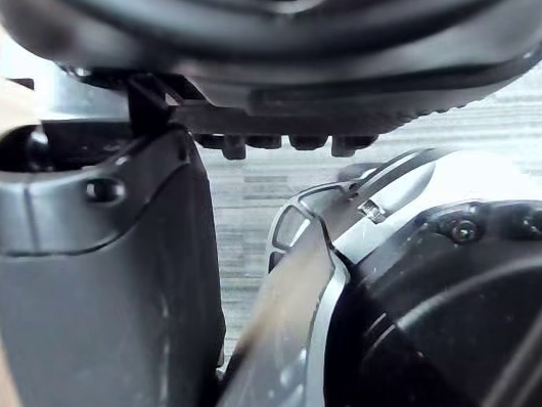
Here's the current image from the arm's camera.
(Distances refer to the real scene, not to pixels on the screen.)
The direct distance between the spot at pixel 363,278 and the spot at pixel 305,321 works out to 21 millimeters.
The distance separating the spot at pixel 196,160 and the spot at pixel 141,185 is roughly 20 millimeters.
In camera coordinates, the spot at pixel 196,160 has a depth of 72 millimeters.
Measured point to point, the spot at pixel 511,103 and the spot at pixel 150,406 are 754 millimeters apart.
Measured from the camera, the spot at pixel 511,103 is 599 millimeters away.
